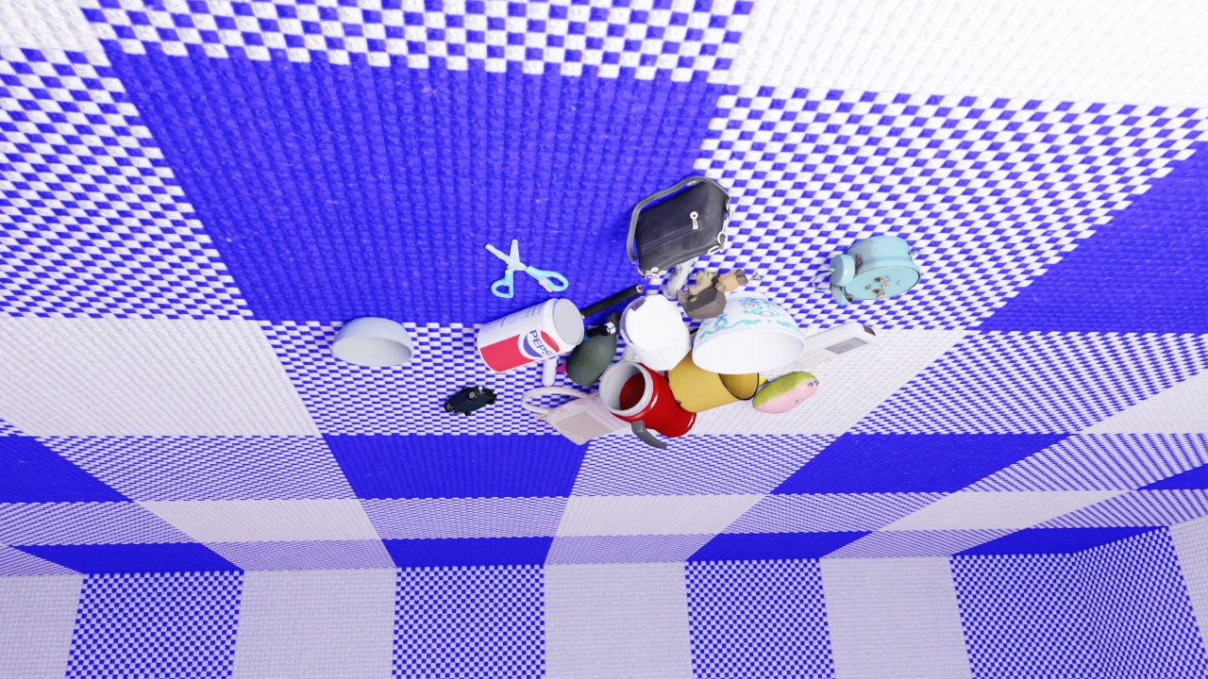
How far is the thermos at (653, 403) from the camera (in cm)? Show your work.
Edge pixels: (601, 377), (693, 423)
Actual size across the view ≈ 15.1 cm
Apparent size = √((693 − 601)² + (423 − 377)²) = 103 px
Focal length ≈ 870 px
Depth = focal length × actual size ÷ apparent size = 870 × 15.1 ÷ 103 = 127.5 cm
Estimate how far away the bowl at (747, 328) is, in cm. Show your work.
Edge pixels: (693, 342), (804, 342)
Actual size across the view ≈ 14.5 cm
Apparent size = 804 − 693 = 111 px
Depth = focal length × actual size ÷ apparent size = 870 × 14.5 ÷ 111 = 113.6 cm
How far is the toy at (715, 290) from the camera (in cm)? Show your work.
Edge pixels: (690, 317), (739, 268)
Actual size across the view ≈ 8.4 cm
Apparent size = √((739 − 690)² + (317 − 268)²) = 69 px
Depth = focal length × actual size ÷ apparent size = 870 × 8.4 ÷ 69 = 105.9 cm
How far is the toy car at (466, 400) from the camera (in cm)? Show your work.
Edge pixels: (446, 411), (492, 390)
Actual size across the view ≈ 8.2 cm
Apparent size = √((492 − 446)² + (411 − 390)²) = 51 px
Depth = focal length × actual size ÷ apparent size = 870 × 8.2 ÷ 51 = 139.9 cm
